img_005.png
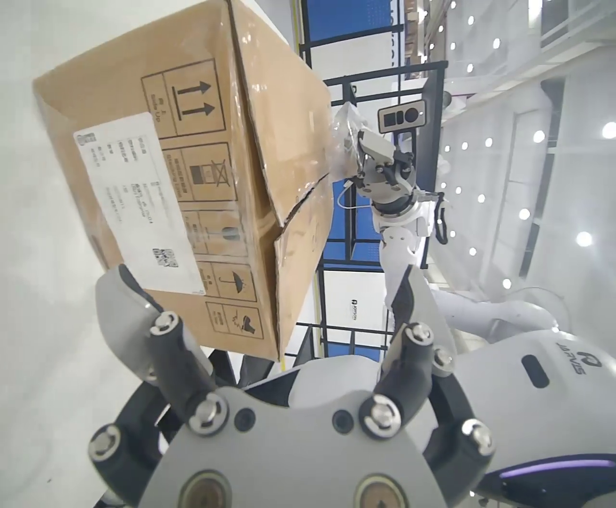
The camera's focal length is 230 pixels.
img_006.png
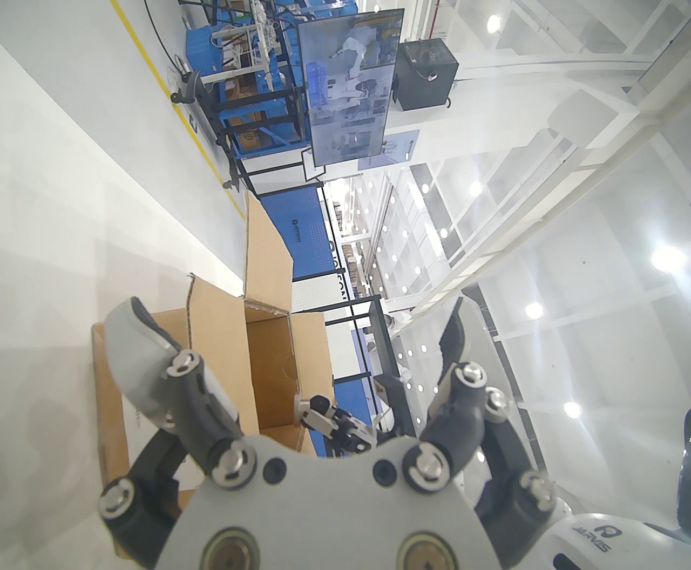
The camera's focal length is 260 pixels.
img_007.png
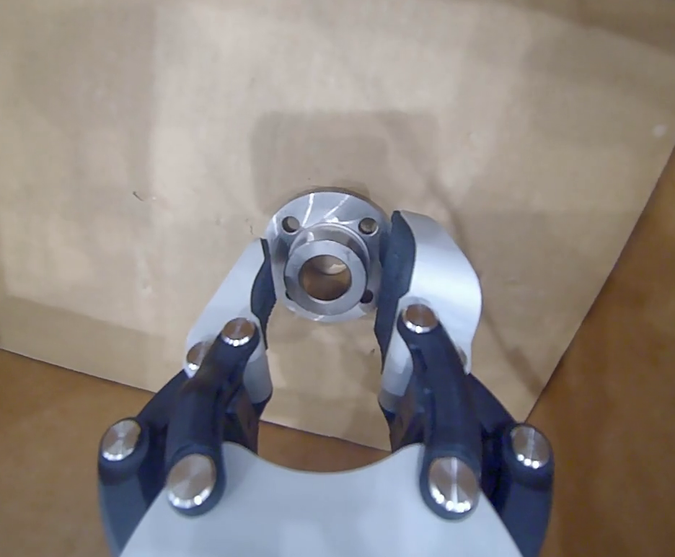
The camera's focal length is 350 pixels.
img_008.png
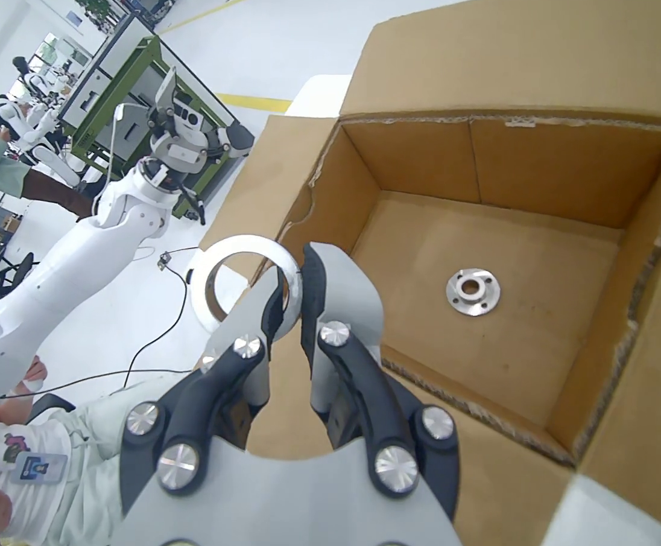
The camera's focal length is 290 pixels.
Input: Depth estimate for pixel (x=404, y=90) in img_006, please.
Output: 269.2 centimeters
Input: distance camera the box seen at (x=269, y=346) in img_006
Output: 53.0 centimeters
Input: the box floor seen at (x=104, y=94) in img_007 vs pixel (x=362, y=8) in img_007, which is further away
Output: the box floor seen at (x=104, y=94) in img_007
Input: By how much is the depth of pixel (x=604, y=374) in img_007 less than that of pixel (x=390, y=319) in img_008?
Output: 26.8 centimeters
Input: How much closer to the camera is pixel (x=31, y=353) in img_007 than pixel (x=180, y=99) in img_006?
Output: 163.0 centimeters
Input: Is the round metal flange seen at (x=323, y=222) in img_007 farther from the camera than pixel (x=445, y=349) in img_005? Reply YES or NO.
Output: YES
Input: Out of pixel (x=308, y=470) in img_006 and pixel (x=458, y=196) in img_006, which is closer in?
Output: pixel (x=308, y=470) in img_006
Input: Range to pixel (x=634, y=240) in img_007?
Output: 12.7 centimeters
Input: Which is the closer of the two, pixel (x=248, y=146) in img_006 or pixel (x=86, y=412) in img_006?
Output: pixel (x=86, y=412) in img_006
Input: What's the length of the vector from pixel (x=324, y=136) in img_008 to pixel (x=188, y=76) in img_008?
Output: 184.0 centimeters
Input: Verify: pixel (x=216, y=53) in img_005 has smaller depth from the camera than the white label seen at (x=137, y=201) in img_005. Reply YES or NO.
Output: YES
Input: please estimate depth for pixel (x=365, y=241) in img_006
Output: 724.0 centimeters
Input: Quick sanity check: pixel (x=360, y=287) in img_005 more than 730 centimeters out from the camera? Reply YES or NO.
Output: NO
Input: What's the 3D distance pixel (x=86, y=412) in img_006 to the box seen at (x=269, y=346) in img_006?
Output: 32.2 centimeters
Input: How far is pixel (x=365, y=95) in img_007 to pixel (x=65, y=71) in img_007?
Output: 11.8 centimeters
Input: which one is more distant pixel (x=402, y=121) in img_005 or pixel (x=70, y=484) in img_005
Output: pixel (x=402, y=121) in img_005
